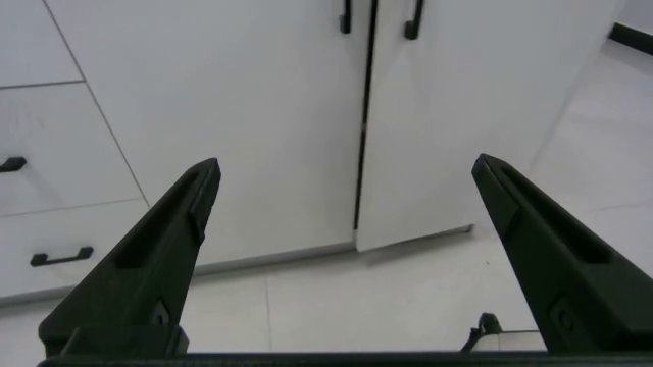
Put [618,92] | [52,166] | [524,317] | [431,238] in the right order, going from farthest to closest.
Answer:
[618,92], [431,238], [524,317], [52,166]

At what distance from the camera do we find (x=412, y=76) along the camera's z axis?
529 mm

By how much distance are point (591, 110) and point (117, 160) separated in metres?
1.692

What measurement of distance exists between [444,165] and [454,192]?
0.090m

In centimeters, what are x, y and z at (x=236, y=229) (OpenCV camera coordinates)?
(-18.5, 8.0, 68.0)

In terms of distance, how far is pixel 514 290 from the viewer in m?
0.808

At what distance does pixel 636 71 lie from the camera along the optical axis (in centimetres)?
163.7

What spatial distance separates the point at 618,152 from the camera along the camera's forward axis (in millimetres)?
1202

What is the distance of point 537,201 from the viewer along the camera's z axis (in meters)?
0.103

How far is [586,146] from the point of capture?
1221 mm

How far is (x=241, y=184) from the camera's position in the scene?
60.7 centimetres

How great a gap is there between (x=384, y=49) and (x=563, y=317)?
0.474 meters

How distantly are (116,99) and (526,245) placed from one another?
1.759 ft

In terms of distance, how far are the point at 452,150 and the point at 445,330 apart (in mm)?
402

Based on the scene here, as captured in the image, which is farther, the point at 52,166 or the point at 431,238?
the point at 431,238

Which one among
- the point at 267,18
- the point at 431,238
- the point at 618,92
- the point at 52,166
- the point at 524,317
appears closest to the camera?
the point at 267,18

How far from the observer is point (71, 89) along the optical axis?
17.86 inches

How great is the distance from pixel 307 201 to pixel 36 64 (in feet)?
1.480

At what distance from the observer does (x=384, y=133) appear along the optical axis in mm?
591

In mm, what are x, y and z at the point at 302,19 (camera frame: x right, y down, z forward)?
(-33, -230, 447)

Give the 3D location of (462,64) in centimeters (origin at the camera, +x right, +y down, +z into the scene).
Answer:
(21.6, -20.1, 53.0)

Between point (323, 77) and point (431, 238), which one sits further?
point (431, 238)
